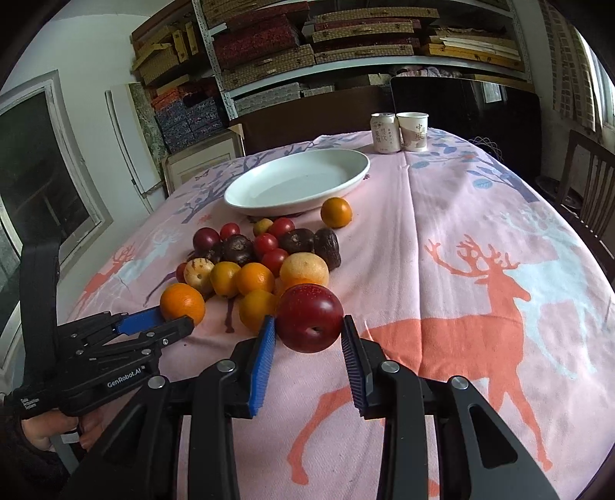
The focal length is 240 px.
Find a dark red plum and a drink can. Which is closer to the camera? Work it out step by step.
Dark red plum: at (309, 317), depth ≈ 11.3 cm
Drink can: at (383, 133), depth ≈ 43.5 cm
Compare the depths: 11.3 < 43.5
Closer to the camera: dark red plum
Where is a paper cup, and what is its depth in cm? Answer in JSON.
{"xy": [413, 130], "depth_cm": 40.8}
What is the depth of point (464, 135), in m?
0.904
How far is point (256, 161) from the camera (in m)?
0.635
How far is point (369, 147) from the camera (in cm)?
51.3
